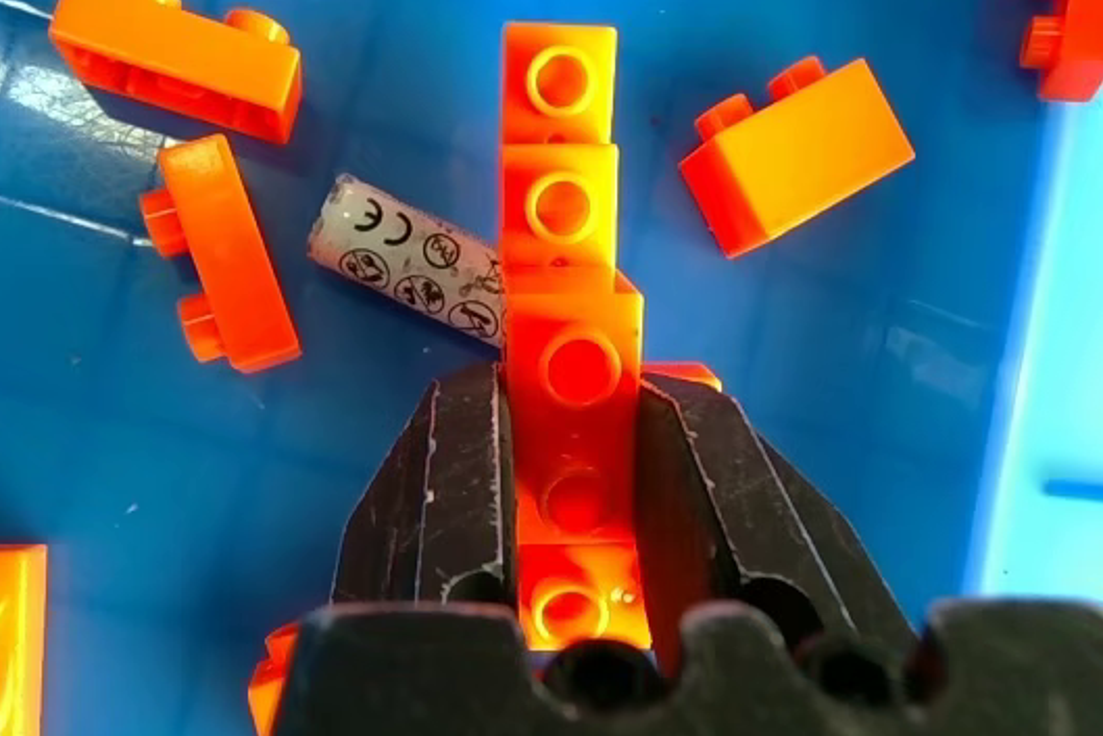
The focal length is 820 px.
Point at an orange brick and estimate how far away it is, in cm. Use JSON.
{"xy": [772, 167], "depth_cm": 12.8}
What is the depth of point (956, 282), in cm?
14.4
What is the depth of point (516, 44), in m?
0.112
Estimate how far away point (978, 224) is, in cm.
14.6
